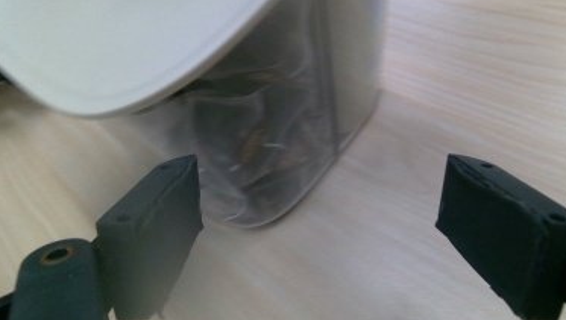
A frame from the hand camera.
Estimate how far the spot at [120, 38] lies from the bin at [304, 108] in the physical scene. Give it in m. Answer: 0.074 m
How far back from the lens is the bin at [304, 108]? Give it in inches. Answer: 5.6 in
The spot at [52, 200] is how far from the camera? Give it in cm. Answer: 22.9 cm
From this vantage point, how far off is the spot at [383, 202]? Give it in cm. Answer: 17.8 cm
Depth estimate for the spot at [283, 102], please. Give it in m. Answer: 0.131 m
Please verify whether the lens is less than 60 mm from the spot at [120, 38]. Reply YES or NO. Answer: NO
